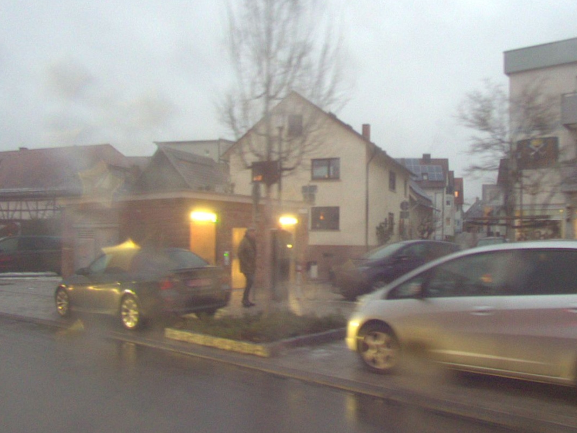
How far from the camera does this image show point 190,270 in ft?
31.4

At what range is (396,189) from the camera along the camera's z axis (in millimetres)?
36276

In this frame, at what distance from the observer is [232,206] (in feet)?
57.8

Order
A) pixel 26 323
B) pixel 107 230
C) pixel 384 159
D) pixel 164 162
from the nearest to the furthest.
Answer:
pixel 26 323 < pixel 107 230 < pixel 384 159 < pixel 164 162

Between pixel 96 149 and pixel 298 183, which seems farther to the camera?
pixel 96 149

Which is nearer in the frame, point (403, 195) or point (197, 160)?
point (403, 195)

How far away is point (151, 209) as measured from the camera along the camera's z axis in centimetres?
1672

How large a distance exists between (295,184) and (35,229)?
849 inches

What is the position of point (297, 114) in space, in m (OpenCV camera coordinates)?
(0.14, -1.51, 8.30)

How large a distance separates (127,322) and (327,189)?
69.2 feet

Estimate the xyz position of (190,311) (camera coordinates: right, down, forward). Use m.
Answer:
(-1.68, 1.60, 9.43)

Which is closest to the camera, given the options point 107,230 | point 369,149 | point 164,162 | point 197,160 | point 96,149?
point 107,230

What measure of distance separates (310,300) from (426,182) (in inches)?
2465

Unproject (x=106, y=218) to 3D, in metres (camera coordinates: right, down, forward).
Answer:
(-6.11, 0.07, 18.67)

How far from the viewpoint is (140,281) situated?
933 cm

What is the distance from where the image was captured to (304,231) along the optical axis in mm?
20180

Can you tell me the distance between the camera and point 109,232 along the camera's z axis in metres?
18.5

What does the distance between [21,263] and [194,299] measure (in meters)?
18.8

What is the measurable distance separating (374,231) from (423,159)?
49143mm

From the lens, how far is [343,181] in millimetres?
29506

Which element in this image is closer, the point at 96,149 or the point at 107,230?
the point at 107,230

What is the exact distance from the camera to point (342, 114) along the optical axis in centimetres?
846

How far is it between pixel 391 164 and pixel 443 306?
93.9 feet
